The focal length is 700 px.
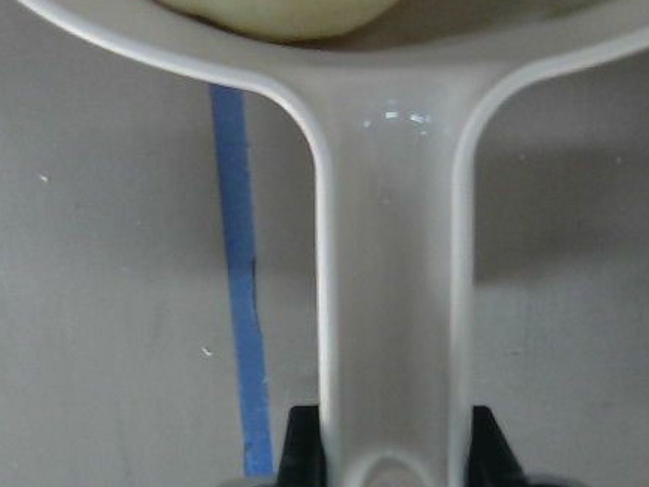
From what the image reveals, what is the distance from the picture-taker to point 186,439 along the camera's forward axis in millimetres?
246

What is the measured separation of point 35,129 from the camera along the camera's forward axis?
226mm

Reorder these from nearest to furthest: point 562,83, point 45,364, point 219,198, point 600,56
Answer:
1. point 600,56
2. point 562,83
3. point 219,198
4. point 45,364

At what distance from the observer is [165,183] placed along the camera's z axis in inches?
8.83

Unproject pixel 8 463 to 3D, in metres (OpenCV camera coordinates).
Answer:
(-0.118, 0.082, 0.259)

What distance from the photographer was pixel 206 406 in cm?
24.2

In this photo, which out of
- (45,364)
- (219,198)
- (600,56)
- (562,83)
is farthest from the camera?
(45,364)

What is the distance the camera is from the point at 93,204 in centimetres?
22.9

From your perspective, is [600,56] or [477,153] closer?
[600,56]

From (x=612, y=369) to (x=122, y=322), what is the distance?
0.161 meters

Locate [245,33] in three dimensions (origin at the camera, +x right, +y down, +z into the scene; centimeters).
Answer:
(-2.0, -5.3, 18.3)

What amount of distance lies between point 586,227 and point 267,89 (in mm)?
111

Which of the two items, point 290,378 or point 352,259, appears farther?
point 290,378

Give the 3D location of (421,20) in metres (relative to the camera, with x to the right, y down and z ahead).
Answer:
(0.025, -0.057, 0.183)

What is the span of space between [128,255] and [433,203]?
0.122m

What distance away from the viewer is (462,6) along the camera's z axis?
182 mm

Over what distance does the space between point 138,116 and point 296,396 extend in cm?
10.4

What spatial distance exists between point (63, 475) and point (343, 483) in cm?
15.4

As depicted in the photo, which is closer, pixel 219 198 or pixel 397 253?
pixel 397 253

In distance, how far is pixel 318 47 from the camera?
0.603 feet

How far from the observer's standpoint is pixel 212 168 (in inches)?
8.70

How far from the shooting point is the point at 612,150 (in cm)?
20.2

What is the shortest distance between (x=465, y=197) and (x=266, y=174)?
88 mm
